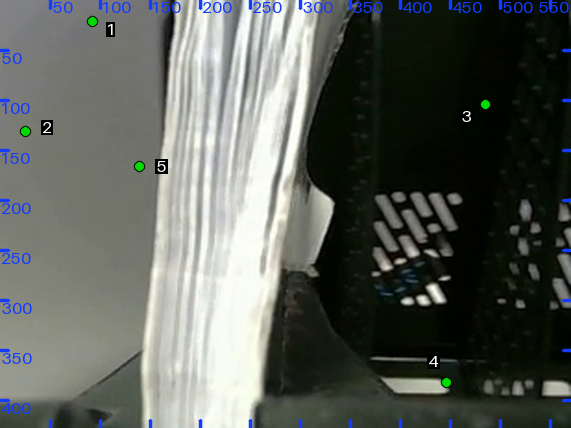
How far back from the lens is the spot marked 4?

The camera is separated from the spot marked 4 by 0.469 m.

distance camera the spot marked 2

Relative to the camera, the spot marked 2 sits at a depth of 0.367 m.

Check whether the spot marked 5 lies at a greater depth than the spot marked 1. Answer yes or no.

yes

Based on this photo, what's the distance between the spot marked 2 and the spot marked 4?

The real-world distance between the spot marked 2 and the spot marked 4 is approximately 0.298 m.

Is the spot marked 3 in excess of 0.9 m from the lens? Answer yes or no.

no

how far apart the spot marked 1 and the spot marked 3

Between the spot marked 1 and the spot marked 3, the distance is 0.207 m.

